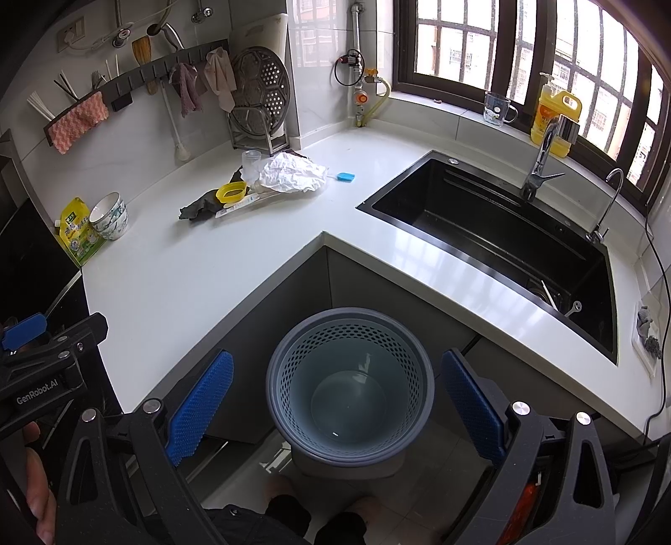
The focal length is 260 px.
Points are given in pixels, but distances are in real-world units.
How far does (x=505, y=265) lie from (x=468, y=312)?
467 mm

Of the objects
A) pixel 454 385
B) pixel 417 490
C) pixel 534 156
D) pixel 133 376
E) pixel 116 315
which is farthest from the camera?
pixel 417 490

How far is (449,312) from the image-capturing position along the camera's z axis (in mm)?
399

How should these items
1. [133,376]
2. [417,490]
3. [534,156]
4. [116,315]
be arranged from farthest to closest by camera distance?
1. [417,490]
2. [534,156]
3. [116,315]
4. [133,376]

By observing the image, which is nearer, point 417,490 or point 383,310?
point 383,310

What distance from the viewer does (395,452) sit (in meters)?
0.31

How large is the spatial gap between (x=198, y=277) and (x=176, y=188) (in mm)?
440

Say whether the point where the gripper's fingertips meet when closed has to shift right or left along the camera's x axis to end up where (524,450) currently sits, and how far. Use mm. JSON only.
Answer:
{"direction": "right", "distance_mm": 52}

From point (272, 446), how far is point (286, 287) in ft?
2.66

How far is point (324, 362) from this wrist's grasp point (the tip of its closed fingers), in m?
0.45

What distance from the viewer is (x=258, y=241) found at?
0.47 metres

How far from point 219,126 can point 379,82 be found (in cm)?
57.0

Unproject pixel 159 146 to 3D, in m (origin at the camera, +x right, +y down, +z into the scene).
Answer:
(-0.550, -0.434, 0.575)

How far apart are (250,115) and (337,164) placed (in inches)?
13.45

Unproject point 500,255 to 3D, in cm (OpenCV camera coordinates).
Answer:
(52.9, -10.0, 71.0)

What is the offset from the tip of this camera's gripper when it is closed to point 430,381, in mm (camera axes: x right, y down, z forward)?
(147, 115, 242)

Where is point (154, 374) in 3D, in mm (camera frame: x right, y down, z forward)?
(-286, 138, 313)

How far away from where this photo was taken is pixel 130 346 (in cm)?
33.8

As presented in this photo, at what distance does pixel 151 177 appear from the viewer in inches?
23.91

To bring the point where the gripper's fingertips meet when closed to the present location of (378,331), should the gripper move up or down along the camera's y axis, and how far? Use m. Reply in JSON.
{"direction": "down", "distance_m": 0.048}

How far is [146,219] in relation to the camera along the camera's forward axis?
56.8cm

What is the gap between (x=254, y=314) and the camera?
1.464 feet

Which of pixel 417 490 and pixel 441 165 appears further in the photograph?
pixel 417 490

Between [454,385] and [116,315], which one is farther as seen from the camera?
[116,315]

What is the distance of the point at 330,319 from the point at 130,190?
729 millimetres

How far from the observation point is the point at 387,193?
56.3 cm

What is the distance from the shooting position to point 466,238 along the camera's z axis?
754 millimetres
